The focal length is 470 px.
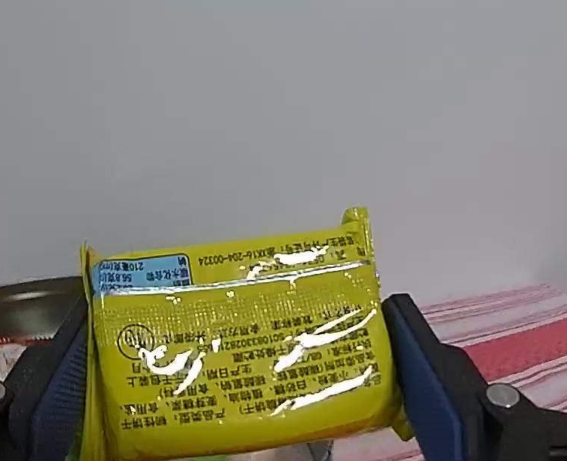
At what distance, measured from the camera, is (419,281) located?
0.426 m

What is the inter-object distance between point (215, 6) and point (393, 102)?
0.540ft

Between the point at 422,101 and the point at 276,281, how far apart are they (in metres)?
0.320

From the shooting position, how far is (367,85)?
358 millimetres

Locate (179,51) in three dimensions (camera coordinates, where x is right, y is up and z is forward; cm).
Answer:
(-7.5, 13.0, 31.5)

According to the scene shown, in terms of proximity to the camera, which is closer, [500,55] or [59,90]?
[59,90]

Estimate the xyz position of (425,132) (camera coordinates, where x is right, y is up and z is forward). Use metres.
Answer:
(0.124, 0.082, 0.384)

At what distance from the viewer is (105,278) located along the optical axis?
10.0 centimetres

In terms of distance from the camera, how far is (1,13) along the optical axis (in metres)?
0.270

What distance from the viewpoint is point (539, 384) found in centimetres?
29.9

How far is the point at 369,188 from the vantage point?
385 mm

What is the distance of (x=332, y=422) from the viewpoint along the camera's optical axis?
0.098 meters

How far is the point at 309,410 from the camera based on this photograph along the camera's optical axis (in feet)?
0.319

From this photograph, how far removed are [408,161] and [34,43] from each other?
1.041 ft

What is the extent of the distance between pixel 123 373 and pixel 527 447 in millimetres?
82

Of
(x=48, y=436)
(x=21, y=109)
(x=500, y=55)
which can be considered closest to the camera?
(x=48, y=436)

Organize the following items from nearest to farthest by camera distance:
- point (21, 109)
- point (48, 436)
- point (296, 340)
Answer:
1. point (48, 436)
2. point (296, 340)
3. point (21, 109)

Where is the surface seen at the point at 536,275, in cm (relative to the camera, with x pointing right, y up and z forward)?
(29.1, -5.8, 47.8)

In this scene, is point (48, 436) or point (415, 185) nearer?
point (48, 436)

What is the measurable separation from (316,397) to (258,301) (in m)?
0.025

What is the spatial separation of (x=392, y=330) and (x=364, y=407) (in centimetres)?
1.9

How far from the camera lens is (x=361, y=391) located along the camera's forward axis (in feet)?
0.328
